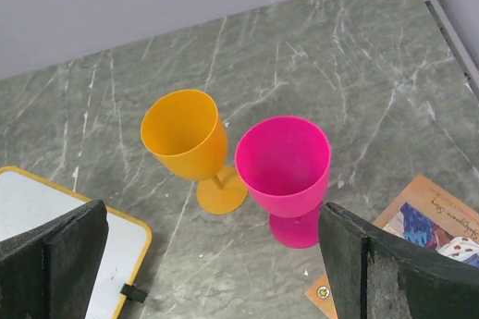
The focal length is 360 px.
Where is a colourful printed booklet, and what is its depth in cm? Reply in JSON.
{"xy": [423, 215], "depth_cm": 41.2}
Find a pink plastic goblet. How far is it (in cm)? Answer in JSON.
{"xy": [284, 153], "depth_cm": 37.1}
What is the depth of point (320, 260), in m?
0.428
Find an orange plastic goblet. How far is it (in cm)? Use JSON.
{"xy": [183, 129], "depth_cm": 42.5}
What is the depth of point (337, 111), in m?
0.522
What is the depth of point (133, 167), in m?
0.571
